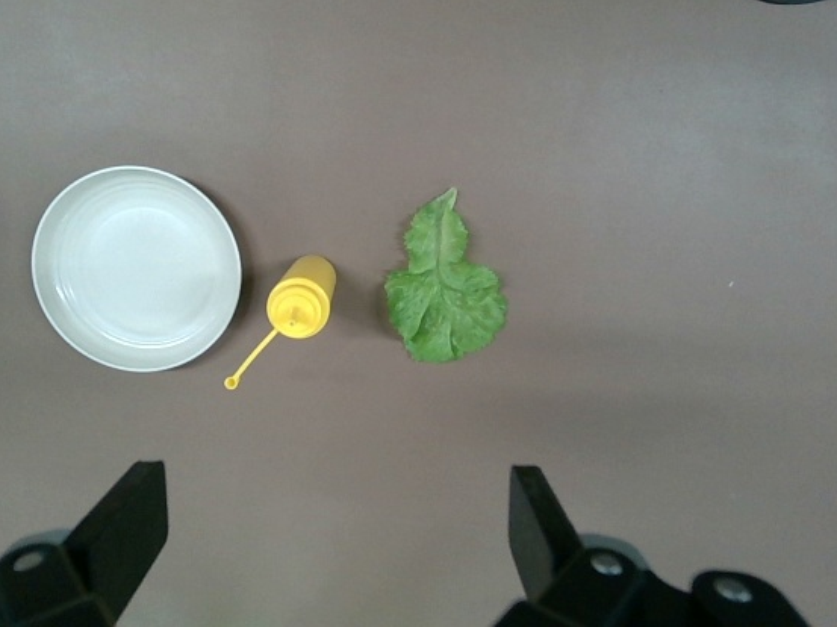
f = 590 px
<question>Were this image turned on its side clockwise, would the leaf be shown below or above the yellow squeeze bottle at (298, 302)?</question>
<answer>below</answer>
<question>If every pixel's x is replaced by the image width minus x, which side of the yellow squeeze bottle at (298, 302) does the leaf land on, right or left?</question>
<answer>left</answer>
